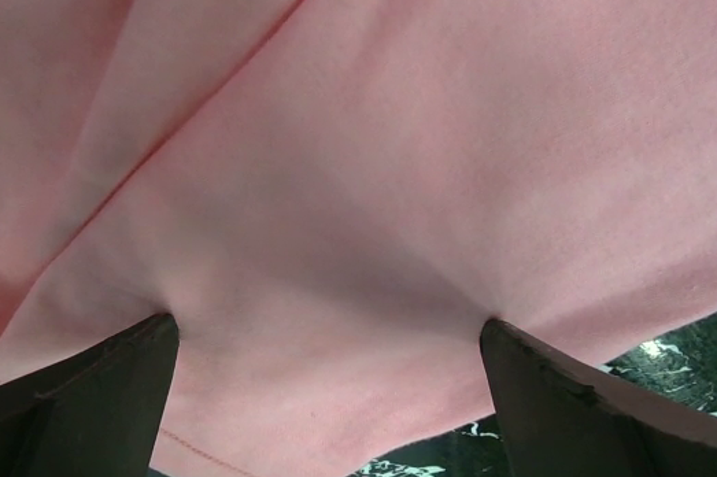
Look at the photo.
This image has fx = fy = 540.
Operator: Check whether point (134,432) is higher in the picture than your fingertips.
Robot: no
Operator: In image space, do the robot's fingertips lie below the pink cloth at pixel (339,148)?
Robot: yes
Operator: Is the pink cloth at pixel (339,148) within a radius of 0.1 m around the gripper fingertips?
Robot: yes
